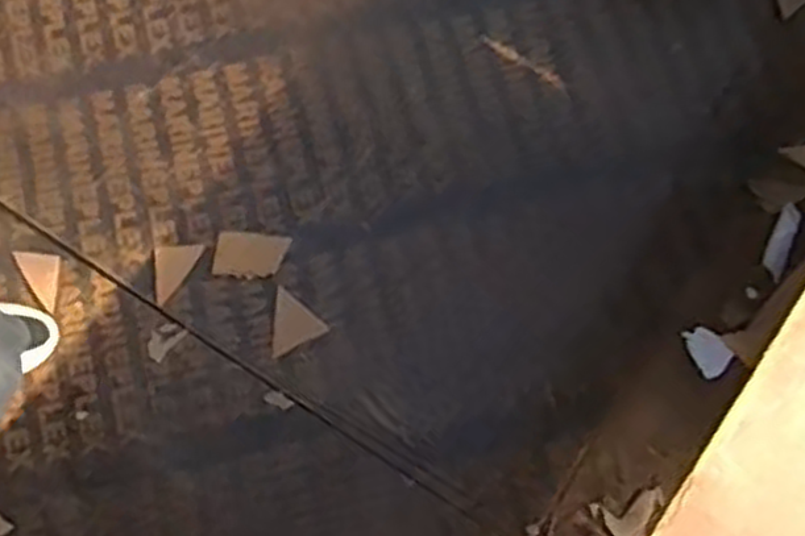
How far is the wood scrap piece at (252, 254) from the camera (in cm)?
140.0
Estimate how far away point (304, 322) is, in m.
1.36
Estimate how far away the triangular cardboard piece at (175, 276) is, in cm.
139.7
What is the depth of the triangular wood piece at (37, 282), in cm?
140.0
